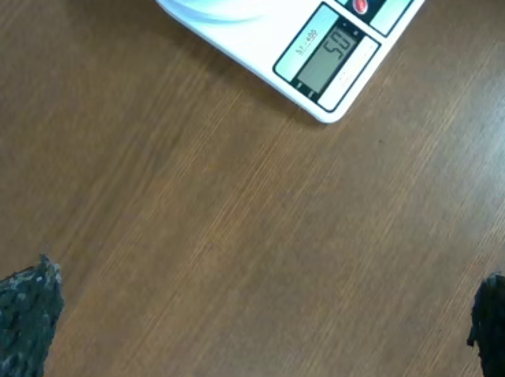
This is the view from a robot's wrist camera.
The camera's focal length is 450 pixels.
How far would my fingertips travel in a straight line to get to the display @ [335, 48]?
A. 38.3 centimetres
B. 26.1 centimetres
B. 26.1 centimetres
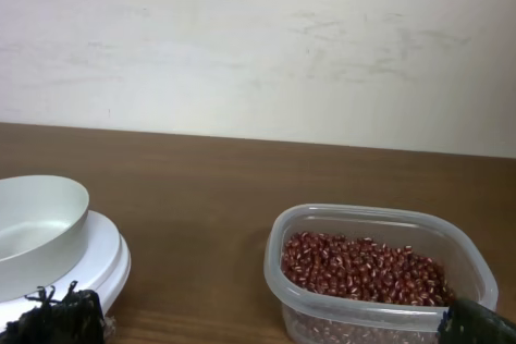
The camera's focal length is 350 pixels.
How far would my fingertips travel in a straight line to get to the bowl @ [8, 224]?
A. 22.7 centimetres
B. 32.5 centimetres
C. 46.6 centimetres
B. 32.5 centimetres
